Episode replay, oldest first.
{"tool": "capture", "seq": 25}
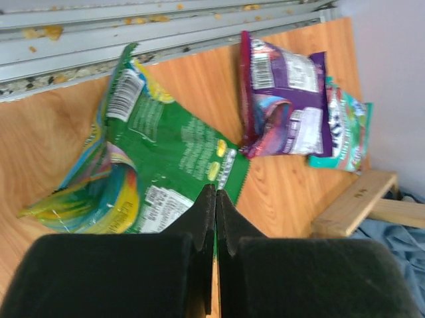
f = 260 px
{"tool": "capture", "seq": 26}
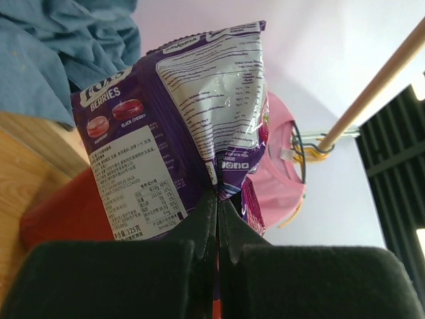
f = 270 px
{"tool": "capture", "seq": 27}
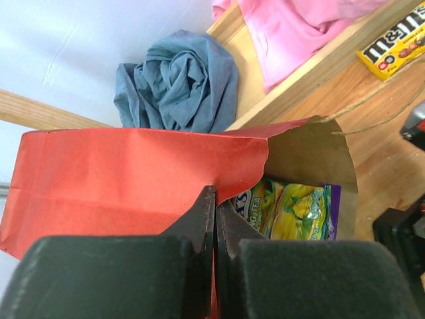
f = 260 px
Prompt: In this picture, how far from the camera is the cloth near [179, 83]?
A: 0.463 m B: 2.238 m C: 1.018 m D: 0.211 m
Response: A: 0.463 m

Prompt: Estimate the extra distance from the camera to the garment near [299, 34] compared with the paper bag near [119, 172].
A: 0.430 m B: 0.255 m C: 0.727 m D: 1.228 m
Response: B: 0.255 m

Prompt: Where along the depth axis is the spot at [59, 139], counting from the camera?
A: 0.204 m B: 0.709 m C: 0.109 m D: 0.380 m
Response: A: 0.204 m

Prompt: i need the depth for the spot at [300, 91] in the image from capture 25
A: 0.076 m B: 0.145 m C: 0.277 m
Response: C: 0.277 m

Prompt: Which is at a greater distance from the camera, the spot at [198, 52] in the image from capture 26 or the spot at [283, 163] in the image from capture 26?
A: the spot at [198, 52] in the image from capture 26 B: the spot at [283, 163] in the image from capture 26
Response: B: the spot at [283, 163] in the image from capture 26

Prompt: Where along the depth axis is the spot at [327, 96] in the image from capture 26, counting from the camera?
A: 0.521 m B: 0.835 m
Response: B: 0.835 m

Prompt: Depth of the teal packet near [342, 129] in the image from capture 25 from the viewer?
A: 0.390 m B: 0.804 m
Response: A: 0.390 m

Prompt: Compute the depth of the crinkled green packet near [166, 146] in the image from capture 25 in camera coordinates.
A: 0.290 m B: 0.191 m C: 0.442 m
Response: B: 0.191 m

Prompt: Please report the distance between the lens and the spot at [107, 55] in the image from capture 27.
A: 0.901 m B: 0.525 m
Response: B: 0.525 m

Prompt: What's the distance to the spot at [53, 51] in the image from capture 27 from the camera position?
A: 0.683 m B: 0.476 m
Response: B: 0.476 m

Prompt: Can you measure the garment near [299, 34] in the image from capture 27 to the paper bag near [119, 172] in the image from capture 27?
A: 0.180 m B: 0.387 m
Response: B: 0.387 m

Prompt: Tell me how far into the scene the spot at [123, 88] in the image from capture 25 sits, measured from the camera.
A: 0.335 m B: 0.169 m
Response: B: 0.169 m

